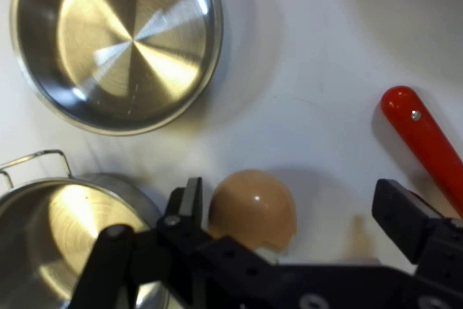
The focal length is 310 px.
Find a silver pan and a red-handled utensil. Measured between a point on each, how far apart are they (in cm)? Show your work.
Silver pan: pixel (124, 64), depth ≈ 17.0 cm
Red-handled utensil: pixel (437, 150), depth ≈ 15.7 cm
Difference in the image plane ≈ 16.7 cm
Depth difference = 17.0 - 15.7 = 1.3 cm
Straight-line distance = √(difference in the image plane² + depth difference²) = √(16.7² + 1.3²) = 16.8 cm
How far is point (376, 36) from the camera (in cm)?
16.1
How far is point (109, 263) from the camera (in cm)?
9.4
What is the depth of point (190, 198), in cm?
13.4
